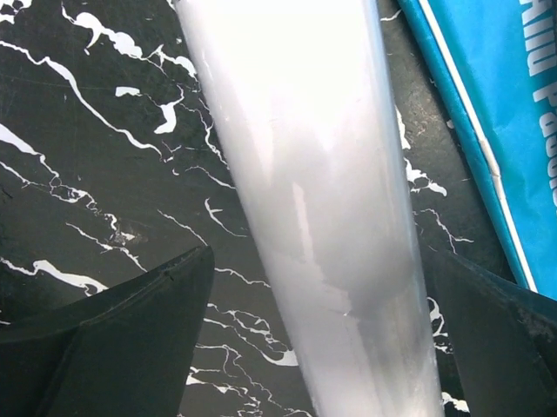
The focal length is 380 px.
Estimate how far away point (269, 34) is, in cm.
9.6
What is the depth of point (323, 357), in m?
0.134
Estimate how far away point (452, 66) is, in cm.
15.4
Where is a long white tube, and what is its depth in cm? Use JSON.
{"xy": [290, 56], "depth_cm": 9.9}
